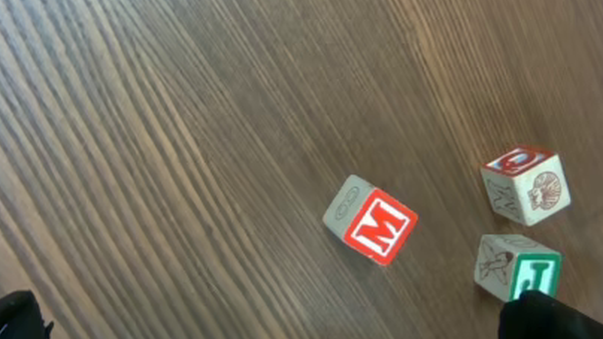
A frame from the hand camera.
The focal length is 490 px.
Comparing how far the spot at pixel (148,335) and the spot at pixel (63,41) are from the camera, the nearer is the spot at pixel (63,41).
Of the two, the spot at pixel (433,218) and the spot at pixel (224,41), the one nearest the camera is the spot at pixel (224,41).
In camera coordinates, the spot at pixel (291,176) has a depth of 25 centimetres.
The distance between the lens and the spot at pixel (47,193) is 22 centimetres.
